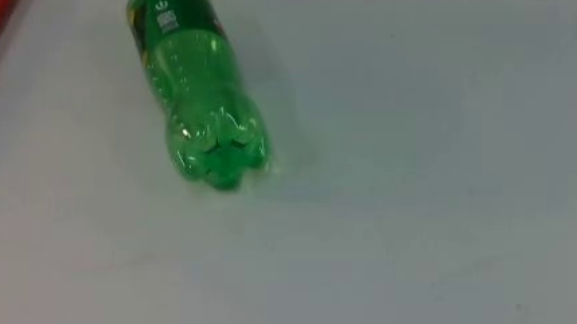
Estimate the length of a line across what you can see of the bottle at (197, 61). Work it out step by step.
True span ≈ 5.8 cm
Opposite edges: (149, 82), (231, 48)
Span in pixels = √((231 − 149)² + (82 − 48)²) = 89 px
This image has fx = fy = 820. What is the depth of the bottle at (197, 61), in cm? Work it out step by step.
Depth = focal length × true span ÷ span in pixels = 820 × 5.8 ÷ 89 = 53.4 cm
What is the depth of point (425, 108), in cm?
57.3
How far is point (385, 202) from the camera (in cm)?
51.9
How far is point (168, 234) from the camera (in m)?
0.51
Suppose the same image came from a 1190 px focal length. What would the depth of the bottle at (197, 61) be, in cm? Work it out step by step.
Depth = focal length × true span ÷ span in pixels = 1190 × 5.8 ÷ 89 = 77.6 cm
